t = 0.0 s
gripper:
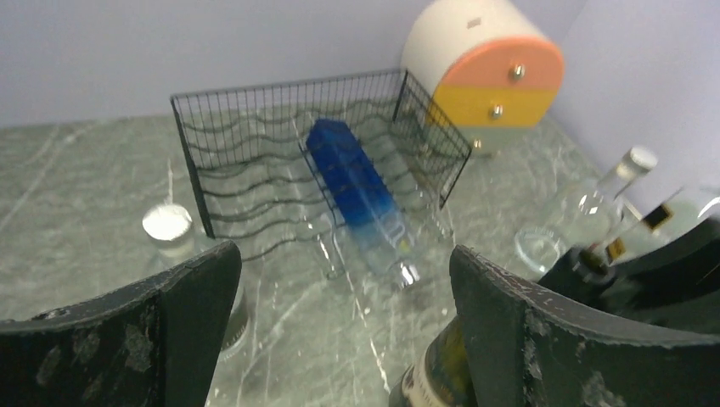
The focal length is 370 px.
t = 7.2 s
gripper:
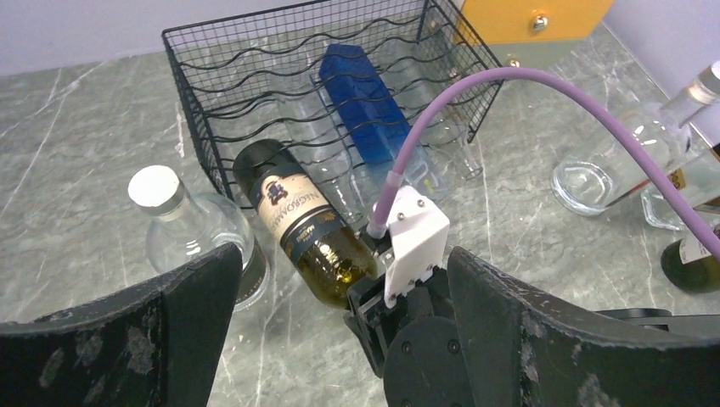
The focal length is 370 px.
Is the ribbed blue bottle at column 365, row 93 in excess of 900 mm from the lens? no
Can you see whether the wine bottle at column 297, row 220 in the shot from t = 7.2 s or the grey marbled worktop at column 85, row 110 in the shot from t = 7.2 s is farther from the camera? the grey marbled worktop
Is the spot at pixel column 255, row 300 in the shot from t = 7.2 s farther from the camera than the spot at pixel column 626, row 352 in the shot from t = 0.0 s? yes
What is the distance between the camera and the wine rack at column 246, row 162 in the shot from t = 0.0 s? ~623 mm
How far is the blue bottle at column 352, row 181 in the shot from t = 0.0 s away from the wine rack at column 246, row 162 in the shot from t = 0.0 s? ~202 mm
